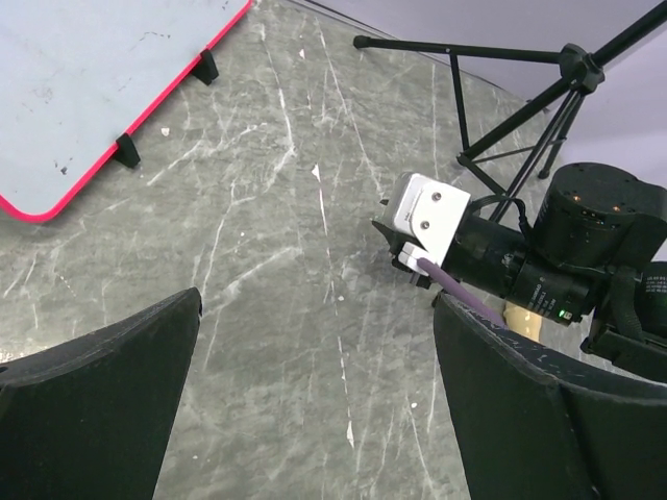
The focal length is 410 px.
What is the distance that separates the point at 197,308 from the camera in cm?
14.5

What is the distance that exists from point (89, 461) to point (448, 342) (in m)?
0.102

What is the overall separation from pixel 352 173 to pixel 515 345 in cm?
45.8

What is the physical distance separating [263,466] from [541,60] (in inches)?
21.25

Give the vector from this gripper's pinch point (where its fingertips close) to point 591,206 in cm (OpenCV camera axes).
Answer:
(16.5, -4.6, 9.9)

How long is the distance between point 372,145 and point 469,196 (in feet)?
1.073

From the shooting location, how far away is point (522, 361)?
0.087 metres

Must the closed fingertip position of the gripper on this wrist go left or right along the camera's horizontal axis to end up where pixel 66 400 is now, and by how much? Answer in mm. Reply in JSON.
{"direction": "left", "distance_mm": 43}

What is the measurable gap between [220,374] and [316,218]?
0.675 feet

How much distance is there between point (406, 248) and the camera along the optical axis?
27.1 centimetres

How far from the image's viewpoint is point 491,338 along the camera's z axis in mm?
102

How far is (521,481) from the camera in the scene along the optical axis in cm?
8.1

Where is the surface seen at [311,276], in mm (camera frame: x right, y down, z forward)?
(-23, 26, 447)

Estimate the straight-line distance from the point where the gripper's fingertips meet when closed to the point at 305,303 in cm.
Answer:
28.5

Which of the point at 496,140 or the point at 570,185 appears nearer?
the point at 570,185

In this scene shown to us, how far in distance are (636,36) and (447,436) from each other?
1.560ft

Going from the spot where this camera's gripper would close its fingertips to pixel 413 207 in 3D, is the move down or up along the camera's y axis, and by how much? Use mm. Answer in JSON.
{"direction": "up", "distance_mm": 47}

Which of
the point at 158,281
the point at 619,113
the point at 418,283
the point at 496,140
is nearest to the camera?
the point at 418,283

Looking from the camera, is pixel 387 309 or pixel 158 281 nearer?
pixel 158 281

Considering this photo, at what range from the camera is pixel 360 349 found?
0.443 metres

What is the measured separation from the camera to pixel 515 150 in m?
0.754

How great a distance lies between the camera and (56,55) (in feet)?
1.016

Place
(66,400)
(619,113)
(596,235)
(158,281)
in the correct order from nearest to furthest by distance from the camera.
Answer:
1. (66,400)
2. (596,235)
3. (158,281)
4. (619,113)

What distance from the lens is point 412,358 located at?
1.547ft

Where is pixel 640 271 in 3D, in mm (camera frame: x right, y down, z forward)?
(203, 12, 266)

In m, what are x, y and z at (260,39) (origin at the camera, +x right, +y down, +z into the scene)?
(-0.097, -0.287, 0.545)

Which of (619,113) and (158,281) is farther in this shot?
(619,113)
